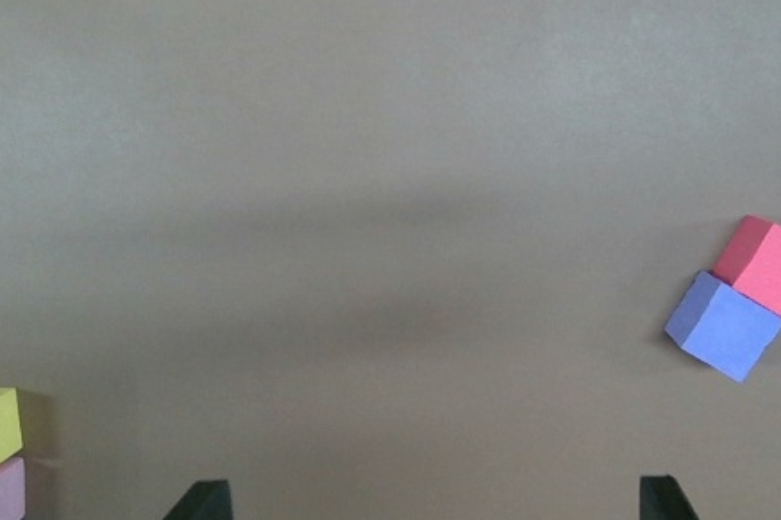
Q: Based on this photo, what's the distance between the pink block at pixel [767, 261] and the purple block at pixel [719, 324]?
A: Approximately 0.06 metres
Q: For a two-finger grasp, how wide is the purple block at pixel [719, 324]?
A: Approximately 0.07 metres
